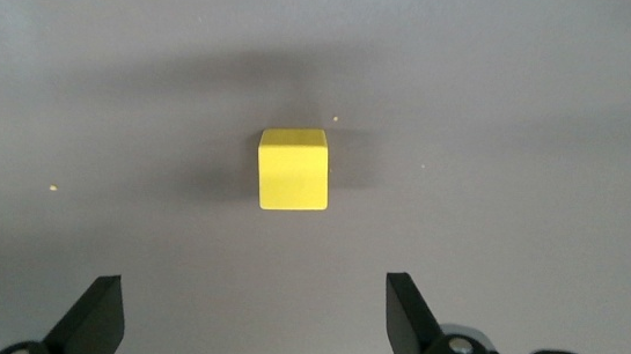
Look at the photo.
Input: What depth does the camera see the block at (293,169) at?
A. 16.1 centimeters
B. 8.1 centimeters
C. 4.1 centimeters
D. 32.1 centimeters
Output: D
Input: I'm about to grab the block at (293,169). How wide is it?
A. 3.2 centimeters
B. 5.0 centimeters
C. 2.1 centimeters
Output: B
